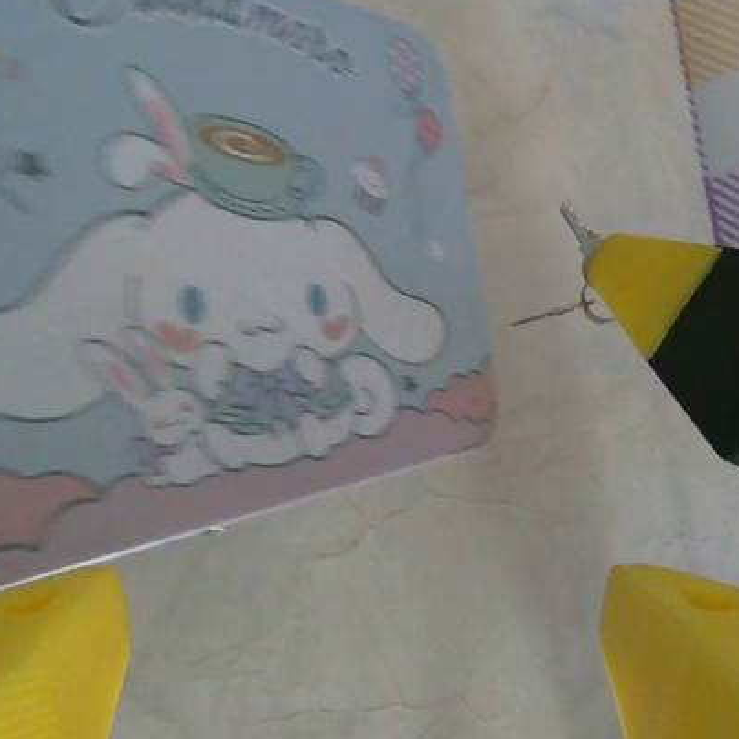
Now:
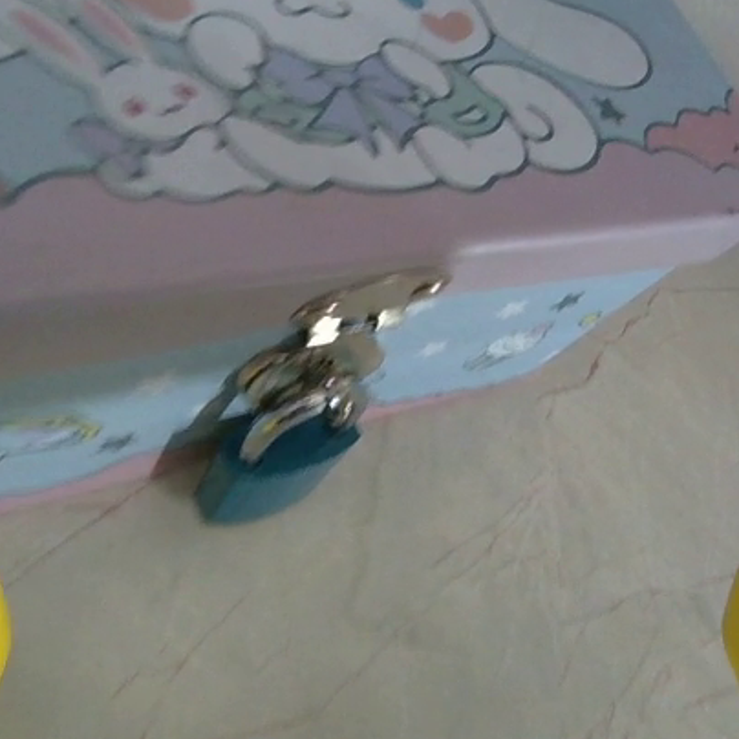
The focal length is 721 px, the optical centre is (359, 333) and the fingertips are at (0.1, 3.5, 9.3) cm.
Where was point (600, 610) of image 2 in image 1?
[283, 715]
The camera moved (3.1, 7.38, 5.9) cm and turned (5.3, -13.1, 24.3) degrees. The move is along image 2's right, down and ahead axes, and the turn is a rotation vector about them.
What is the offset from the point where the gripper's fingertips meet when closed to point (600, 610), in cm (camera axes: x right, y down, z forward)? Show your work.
Match in image 1: (283, 715)
Lens distortion: small
Corrected for the turn = (283, 715) rotated by (-5.3, 13.1, -24.3) degrees = (638, 777)
Disparity in y = 777 - 610 = 167 px
Pixels from centre = 777 - 333 = 444 px
Depth = (focal length * move down - pixels from centre * move ahead) / disparity = (721 * 7.38 - 444 * 5.9) / 167 = (5320.98 - 2619.6) / 167 = 2701.38 / 167 = 16.2 cm
Right of the camera = (x - centre x) * depth / focal length = (600 - 359) * 16.2 / 721 = 5.4 cm
Down from the camera = (y - centre y) * depth / focal length = (610 - 333) * 16.2 / 721 = 6.2 cm
Offset = (right, down, depth) - fingertips = (5.4, 6.2, 16.2) - (0.1, 3.5, 9.3) = (5.3, 2.7, 6.9) cm
Would closing now pinch that exact spot? no
